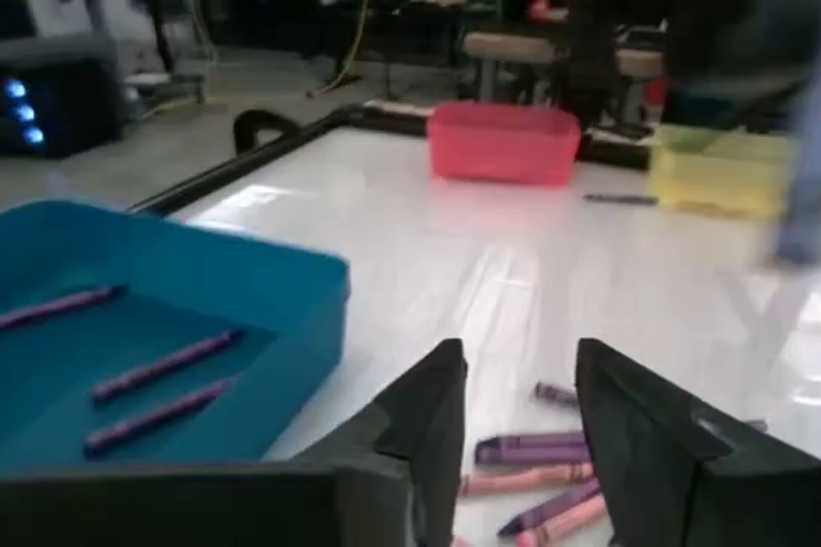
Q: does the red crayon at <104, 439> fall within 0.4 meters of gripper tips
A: yes
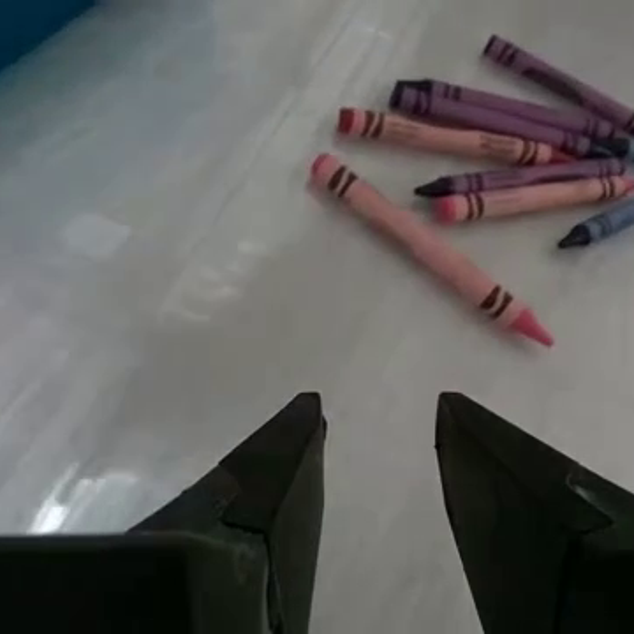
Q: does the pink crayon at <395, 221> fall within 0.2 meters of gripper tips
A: yes
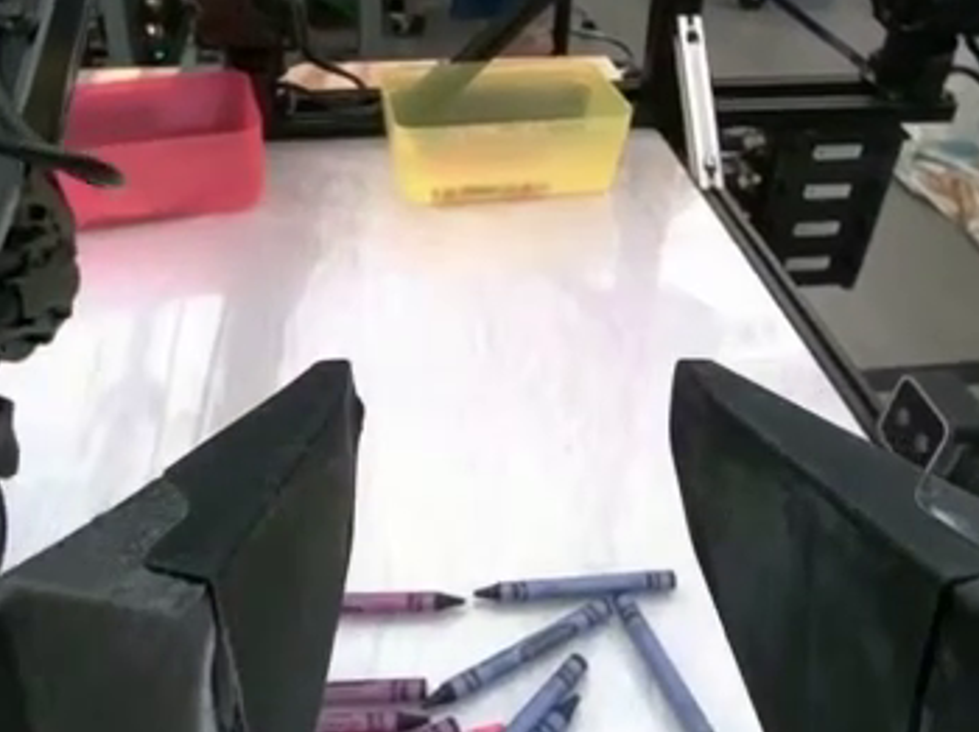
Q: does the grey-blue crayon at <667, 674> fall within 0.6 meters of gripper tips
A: yes
